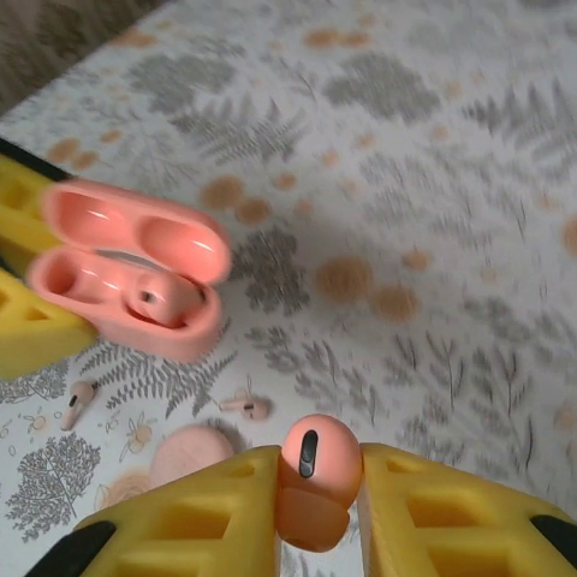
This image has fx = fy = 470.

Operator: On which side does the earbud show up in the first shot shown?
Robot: left
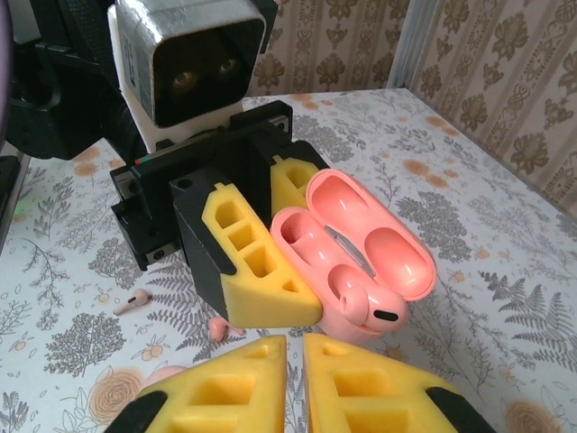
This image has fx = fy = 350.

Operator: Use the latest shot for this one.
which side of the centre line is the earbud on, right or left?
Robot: left
